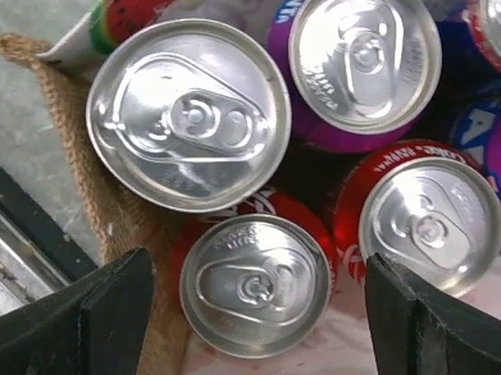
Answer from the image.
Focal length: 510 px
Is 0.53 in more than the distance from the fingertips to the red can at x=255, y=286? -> No.
